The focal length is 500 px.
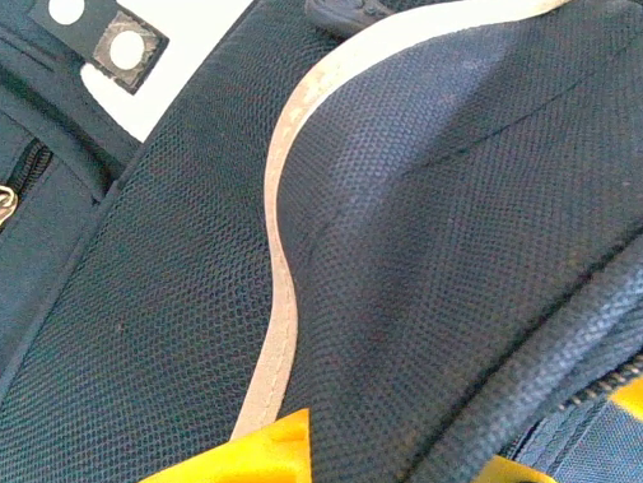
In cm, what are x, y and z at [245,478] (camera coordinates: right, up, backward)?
(-1.1, -3.4, -7.0)

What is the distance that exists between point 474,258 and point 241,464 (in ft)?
0.147

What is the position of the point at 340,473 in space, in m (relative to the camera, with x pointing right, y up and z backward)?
(0.002, -0.029, -0.062)

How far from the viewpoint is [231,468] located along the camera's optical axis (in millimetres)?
69

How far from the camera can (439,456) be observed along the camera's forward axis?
5.7cm

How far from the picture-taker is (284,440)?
0.248 ft

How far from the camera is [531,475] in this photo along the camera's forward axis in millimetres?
64

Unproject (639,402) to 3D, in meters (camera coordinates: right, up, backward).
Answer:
(0.061, -0.031, -0.092)

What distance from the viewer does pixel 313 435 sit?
70 millimetres

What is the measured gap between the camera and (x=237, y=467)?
7.0 cm

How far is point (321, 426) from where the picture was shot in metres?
0.069

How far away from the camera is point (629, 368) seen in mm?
61

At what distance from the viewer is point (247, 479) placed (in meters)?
0.070

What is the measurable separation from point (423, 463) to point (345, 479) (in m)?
0.010
